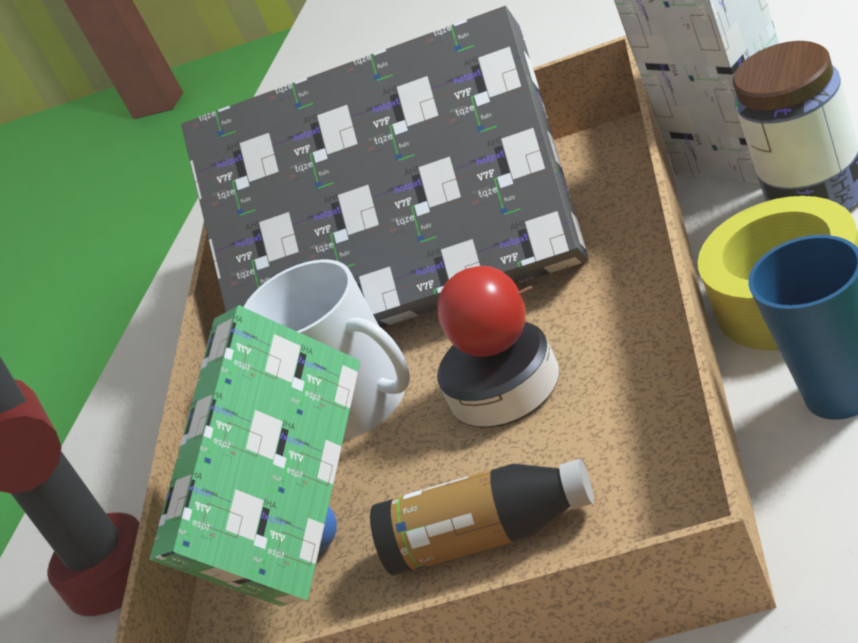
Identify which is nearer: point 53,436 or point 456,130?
point 53,436

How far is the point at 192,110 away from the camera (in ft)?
12.15

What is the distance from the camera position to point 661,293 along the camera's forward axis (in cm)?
117.2

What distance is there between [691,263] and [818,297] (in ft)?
0.54

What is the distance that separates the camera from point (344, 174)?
1.25m

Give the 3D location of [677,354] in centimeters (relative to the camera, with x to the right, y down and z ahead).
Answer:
(17.6, 2.3, 111.1)

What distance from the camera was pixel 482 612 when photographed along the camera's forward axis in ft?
2.98

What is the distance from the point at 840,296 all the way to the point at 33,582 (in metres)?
0.64

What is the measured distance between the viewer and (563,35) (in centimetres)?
156.0

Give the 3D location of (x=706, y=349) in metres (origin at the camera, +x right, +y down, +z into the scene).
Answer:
(0.179, 0.018, 1.012)

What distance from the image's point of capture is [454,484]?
1020 millimetres

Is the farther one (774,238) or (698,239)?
(698,239)

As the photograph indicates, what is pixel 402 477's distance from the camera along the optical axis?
3.681 ft

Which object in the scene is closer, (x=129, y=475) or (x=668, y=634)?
(x=668, y=634)

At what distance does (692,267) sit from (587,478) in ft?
0.71

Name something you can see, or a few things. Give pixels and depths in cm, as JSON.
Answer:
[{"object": "jar", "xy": [798, 123], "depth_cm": 111.1}, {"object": "box", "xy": [391, 172], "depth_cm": 123.9}]

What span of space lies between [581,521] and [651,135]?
0.34m

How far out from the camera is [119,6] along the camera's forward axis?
3598 mm
